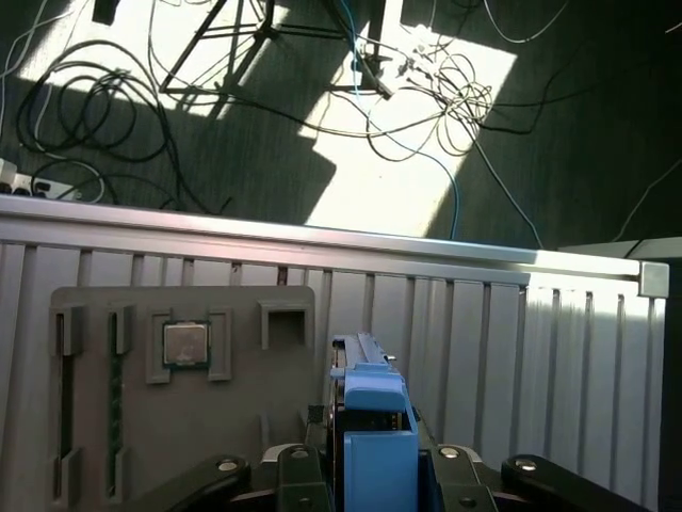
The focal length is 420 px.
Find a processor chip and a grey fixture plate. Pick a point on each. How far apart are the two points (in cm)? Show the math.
Processor chip: pixel (188, 344), depth ~ 33.2 cm
Grey fixture plate: pixel (118, 427), depth ~ 32.3 cm
Difference across the image ~ 8.1 cm
Depth difference = 33.2 - 32.3 = 0.9 cm
Straight-line distance = sqrt(difference across the image**2 + depth difference**2) = sqrt(8.1**2 + 0.9**2) = 8.1 cm
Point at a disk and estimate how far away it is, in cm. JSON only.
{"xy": [374, 421], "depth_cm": 12.5}
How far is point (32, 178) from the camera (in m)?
1.078
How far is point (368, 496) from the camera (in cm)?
11.2
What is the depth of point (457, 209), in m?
1.354
